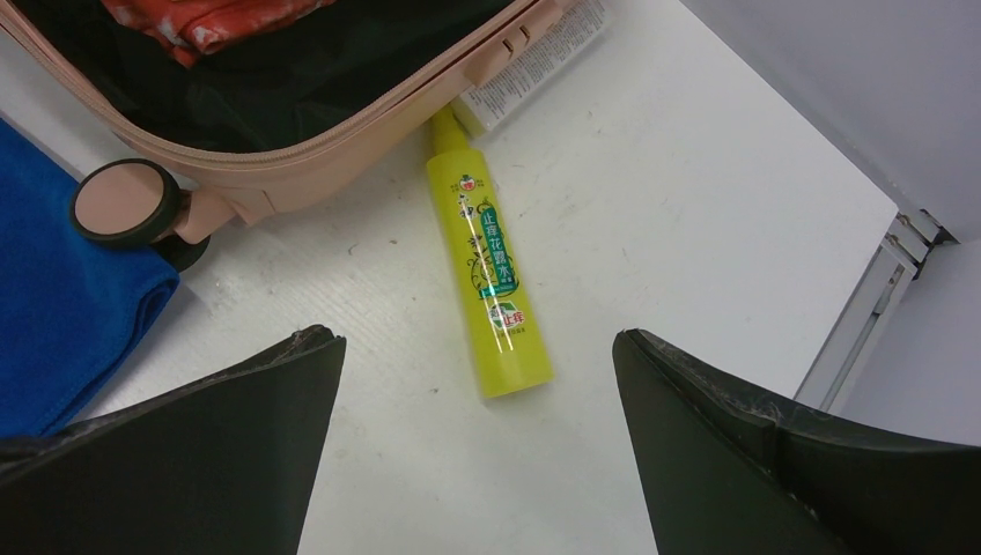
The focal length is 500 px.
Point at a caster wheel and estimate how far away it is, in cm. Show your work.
Position in the image: (127, 199)
Endpoints: (71, 204), (181, 204)
Size in the image = 181 - 71 = 110 px
Actual size ≈ 5.7 cm
Distance from the camera = focal length * actual size / size in the image = 500 * 5.7 / 110 = 25.9 cm
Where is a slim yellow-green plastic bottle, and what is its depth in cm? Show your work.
Position in the image: (502, 324)
Endpoints: (451, 259), (507, 241)
Size in the image = sqrt((507 - 451)^2 + (259 - 241)^2) = 59 px
Actual size ≈ 3.9 cm
Distance from the camera = focal length * actual size / size in the image = 500 * 3.9 / 59 = 33.1 cm
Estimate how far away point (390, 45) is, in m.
0.36
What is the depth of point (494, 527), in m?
0.32
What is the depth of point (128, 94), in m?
0.28
